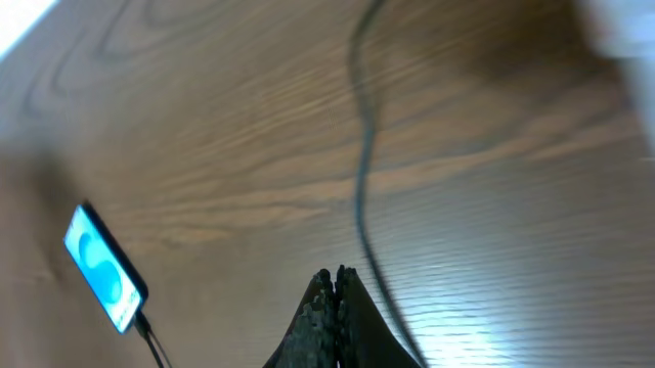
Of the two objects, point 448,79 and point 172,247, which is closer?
point 448,79

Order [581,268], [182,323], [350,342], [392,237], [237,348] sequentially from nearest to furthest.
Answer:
[350,342], [581,268], [392,237], [237,348], [182,323]

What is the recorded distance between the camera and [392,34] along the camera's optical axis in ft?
0.77

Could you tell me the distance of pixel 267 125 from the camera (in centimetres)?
28.7

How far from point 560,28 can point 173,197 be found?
1.143ft

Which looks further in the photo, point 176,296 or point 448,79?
point 176,296

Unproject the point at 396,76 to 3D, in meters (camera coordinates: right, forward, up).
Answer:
(0.051, 0.236, 0.076)

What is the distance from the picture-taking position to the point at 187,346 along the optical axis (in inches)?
13.64

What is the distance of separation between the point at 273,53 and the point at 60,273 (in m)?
0.44

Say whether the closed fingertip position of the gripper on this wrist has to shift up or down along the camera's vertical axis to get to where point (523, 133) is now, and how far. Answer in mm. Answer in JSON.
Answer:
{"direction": "up", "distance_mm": 65}

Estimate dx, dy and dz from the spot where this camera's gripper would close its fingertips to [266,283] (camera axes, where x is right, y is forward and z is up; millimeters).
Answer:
(-51, 201, -55)

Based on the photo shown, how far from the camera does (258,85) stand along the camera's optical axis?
0.29 meters

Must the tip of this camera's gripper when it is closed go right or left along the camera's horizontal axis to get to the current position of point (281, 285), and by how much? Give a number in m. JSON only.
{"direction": "left", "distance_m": 0.037}

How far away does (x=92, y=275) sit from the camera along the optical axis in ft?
1.34

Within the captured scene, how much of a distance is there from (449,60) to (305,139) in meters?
0.12

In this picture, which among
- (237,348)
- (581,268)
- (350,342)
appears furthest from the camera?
(237,348)

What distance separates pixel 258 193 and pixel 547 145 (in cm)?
21.8

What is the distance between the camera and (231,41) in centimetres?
30.1

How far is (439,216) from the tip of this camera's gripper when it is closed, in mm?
155

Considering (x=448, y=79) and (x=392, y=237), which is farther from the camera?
(x=392, y=237)

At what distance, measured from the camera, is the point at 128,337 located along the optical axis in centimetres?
39.3

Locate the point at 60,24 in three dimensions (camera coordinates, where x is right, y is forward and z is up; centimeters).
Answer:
(-33.9, 42.3, 20.4)

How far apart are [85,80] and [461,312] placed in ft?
1.57

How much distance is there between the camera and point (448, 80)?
0.22 meters

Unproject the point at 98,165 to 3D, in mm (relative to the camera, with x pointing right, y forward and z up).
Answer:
(-275, 402, 21)

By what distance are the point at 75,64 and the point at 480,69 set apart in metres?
0.47

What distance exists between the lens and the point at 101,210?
0.40 meters
